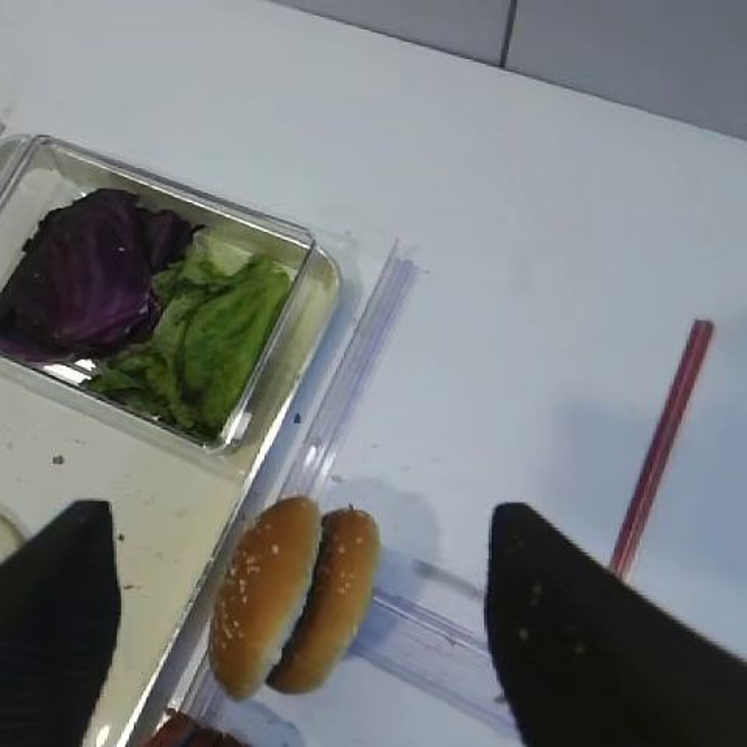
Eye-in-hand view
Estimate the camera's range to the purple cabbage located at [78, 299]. ~43.8 cm
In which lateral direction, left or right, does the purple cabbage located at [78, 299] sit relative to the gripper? left
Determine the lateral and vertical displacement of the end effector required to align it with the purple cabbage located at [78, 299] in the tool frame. 12.7 cm to the left / 6.0 cm down
